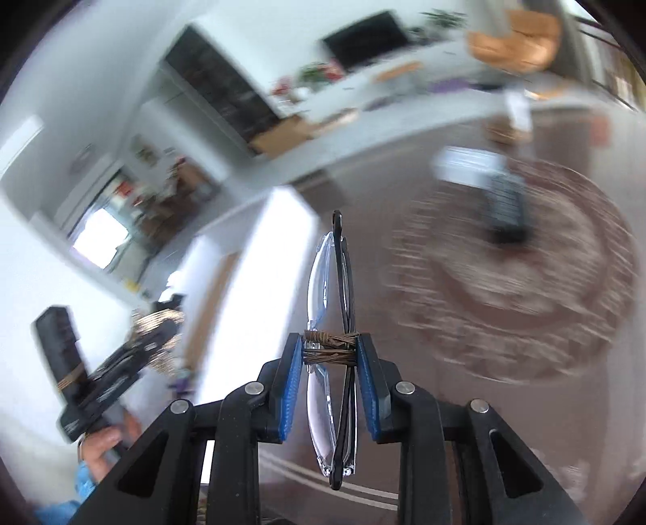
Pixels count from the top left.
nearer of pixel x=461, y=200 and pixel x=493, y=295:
pixel x=493, y=295
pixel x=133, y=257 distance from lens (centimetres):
369
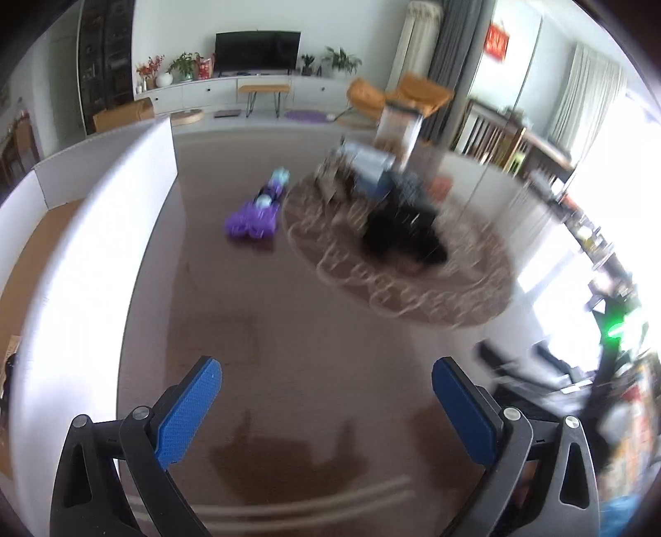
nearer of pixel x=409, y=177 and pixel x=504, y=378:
pixel x=504, y=378
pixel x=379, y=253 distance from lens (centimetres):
27
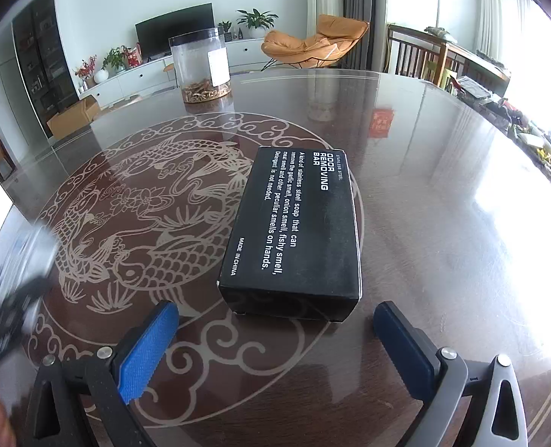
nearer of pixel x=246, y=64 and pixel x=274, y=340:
pixel x=274, y=340
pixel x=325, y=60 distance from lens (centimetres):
143
